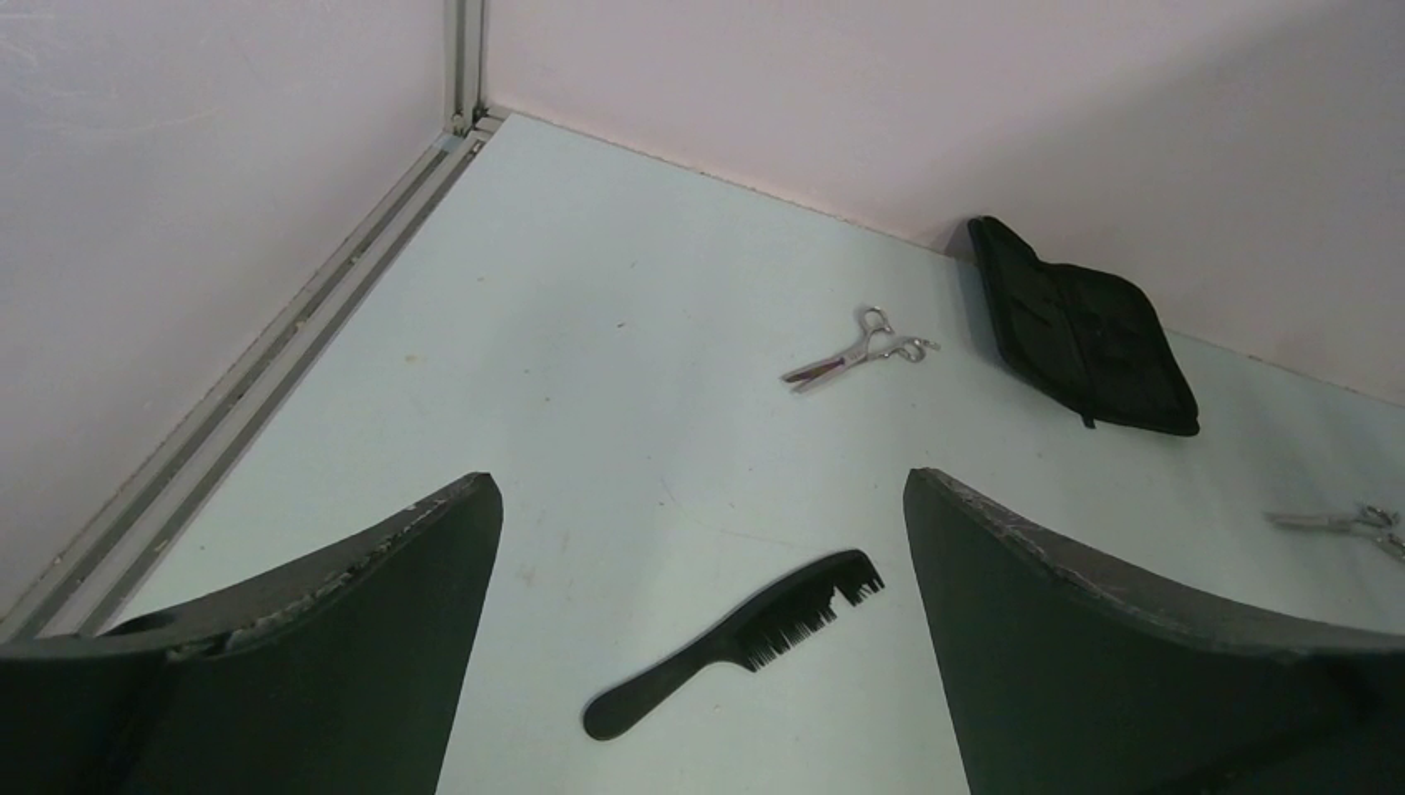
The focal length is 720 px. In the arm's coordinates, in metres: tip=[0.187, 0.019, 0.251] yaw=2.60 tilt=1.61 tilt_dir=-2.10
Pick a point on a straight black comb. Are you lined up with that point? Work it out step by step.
Straight black comb: at (787, 611)
Going straight down, the gripper lands at: (572, 790)
Offset right in the picture ≈ 0.113 m
Offset up in the picture ≈ 0.103 m
Picture right, in the arm's axes = (cos(yaw), sin(yaw)) = (cos(2.60), sin(2.60)) = (-0.857, 0.516)
Picture up, in the arm's axes = (-sin(yaw), cos(yaw)) = (-0.516, -0.857)
Move = offset right · picture right + offset up · picture up = 0.113 · (-0.857, 0.516) + 0.103 · (-0.516, -0.857) = (-0.150, -0.030) m
Target = tip + move = (0.187, 0.019) + (-0.150, -0.030) = (0.037, -0.011) m
Distance to move = √((-0.150)² + (-0.030)²) = 0.153 m
Lined up (within 0.02 m)? 0.153 ≥ 0.02, so no
